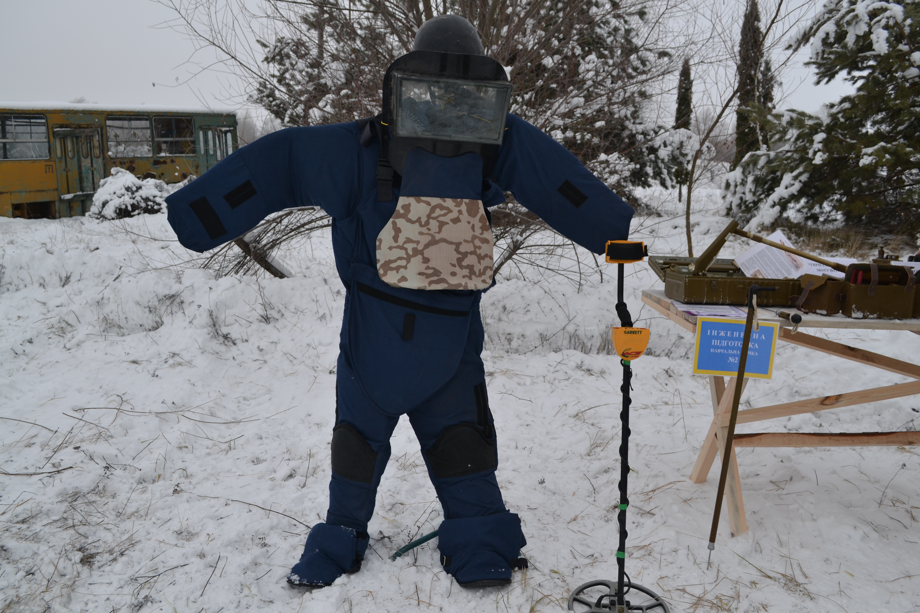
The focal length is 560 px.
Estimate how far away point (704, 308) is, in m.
2.145
